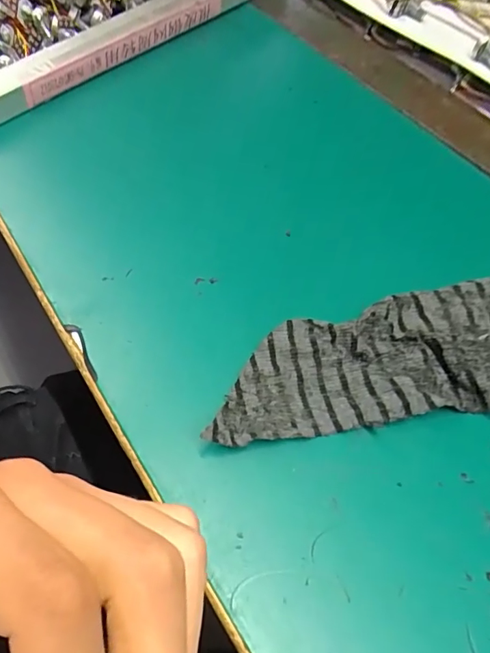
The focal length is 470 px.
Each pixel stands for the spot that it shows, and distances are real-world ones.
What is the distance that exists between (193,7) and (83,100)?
13.6 centimetres

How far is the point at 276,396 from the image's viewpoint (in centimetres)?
24.7

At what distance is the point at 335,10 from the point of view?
49.8 centimetres

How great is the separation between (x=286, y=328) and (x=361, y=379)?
0.046 meters

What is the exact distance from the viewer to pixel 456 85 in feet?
1.468

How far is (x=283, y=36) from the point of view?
46.8cm

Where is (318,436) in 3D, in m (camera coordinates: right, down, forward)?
(0.033, 0.056, 0.240)

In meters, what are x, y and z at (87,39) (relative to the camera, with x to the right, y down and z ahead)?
(-0.137, -0.238, 0.403)

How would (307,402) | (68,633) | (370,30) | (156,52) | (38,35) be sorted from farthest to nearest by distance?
(370,30) > (156,52) > (38,35) > (307,402) > (68,633)

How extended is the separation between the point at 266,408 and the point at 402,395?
2.60 inches

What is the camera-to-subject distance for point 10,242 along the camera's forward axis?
293 millimetres

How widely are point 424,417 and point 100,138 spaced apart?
452 mm

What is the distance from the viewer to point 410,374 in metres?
0.260

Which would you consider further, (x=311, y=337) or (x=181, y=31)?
(x=181, y=31)

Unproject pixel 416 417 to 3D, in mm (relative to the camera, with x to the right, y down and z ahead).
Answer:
(80, 47, 249)

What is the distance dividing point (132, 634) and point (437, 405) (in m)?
0.198

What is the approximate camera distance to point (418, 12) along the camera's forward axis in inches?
18.36

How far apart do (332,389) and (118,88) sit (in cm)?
37.0

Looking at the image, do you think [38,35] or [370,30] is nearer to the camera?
[38,35]

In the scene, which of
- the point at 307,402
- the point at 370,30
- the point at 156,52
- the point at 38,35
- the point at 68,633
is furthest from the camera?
the point at 370,30

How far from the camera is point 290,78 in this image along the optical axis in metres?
0.453

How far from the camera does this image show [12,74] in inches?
14.18

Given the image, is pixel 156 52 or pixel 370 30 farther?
pixel 370 30
